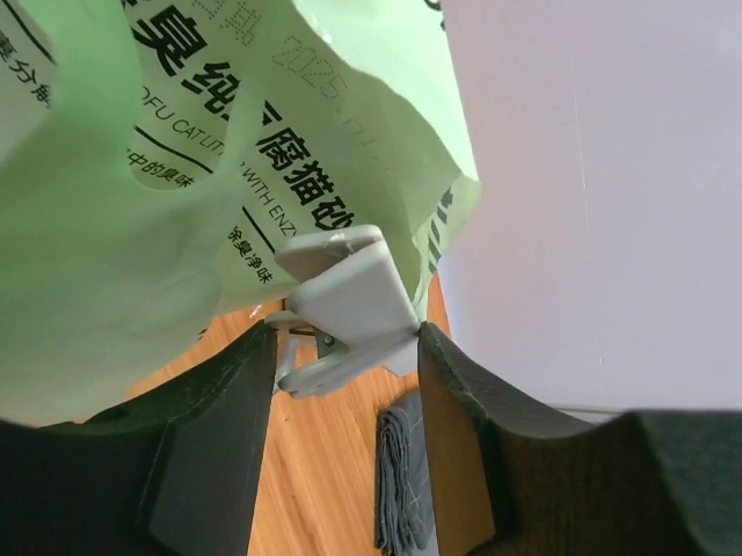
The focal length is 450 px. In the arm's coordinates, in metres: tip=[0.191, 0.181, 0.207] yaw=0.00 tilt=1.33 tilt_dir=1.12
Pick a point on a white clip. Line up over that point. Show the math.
White clip: pixel (351, 298)
Going straight down, the gripper lands at: (44, 344)
Error right in the image: about -0.031 m, ignoring height (the point only appears right of the landing spot because of the viewpoint)
Error up in the image: about 0.007 m
Image right, in the arm's axes = (cos(yaw), sin(yaw)) = (cos(0.00), sin(0.00)) = (1.000, 0.000)
Image up, in the arm's axes = (-sin(yaw), cos(yaw)) = (0.000, 1.000)
Move = error right * image right + error up * image up = -0.031 * (1.000, 0.000) + 0.007 * (0.000, 1.000) = (-0.031, 0.007) m
Goal = tip + move = (0.191, 0.181) + (-0.031, 0.007) = (0.160, 0.188) m
Distance to move = sqrt((-0.031)^2 + 0.007^2) = 0.032 m
Already lined up (within 0.02 m)? 0.032 >= 0.02, so no
